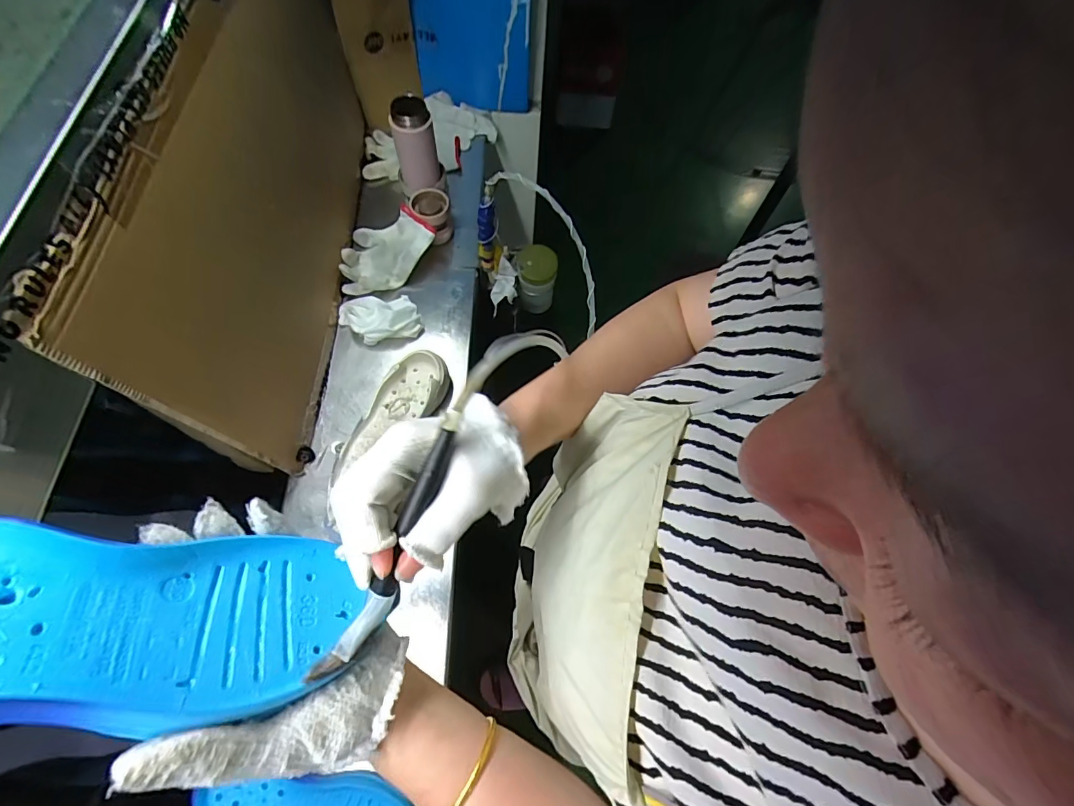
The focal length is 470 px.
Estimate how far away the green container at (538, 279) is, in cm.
90.4
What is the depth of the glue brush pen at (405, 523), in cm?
26.0
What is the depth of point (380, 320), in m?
0.721
